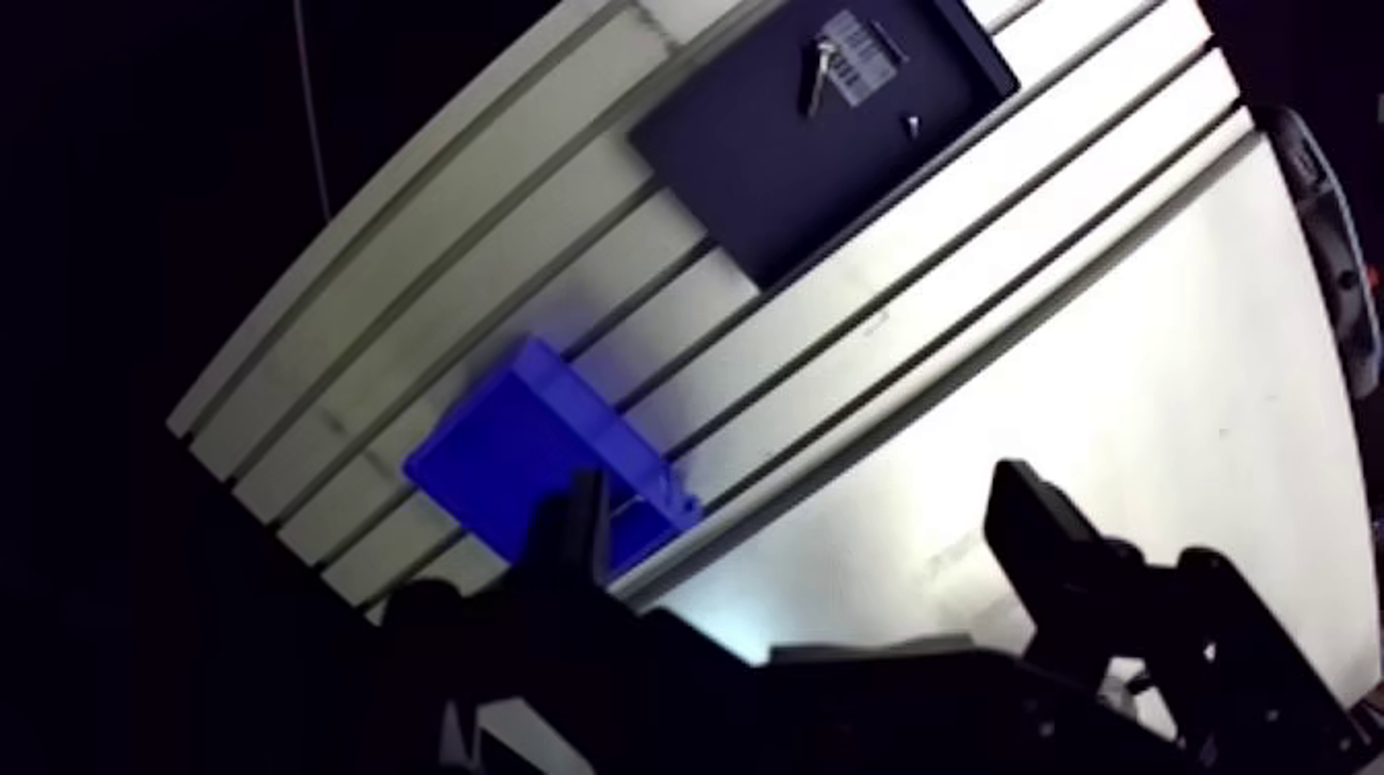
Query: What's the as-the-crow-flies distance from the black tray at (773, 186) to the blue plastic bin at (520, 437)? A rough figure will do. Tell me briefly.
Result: Just about 9 in.
